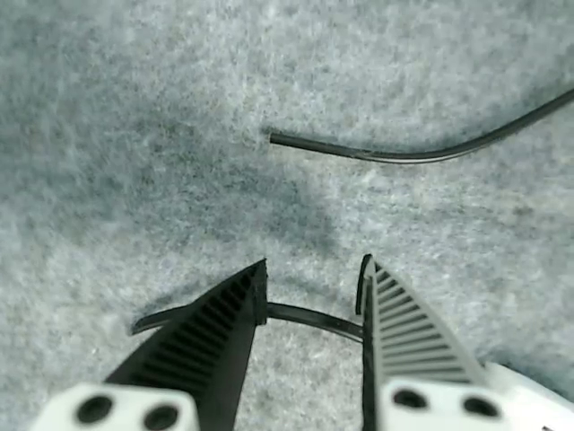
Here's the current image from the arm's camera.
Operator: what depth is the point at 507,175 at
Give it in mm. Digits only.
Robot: 133
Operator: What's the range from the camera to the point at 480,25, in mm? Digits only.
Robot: 125
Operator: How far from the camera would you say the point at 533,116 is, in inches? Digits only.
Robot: 5.0
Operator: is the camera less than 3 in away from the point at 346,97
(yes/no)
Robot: No
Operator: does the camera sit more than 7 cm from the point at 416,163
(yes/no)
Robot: Yes
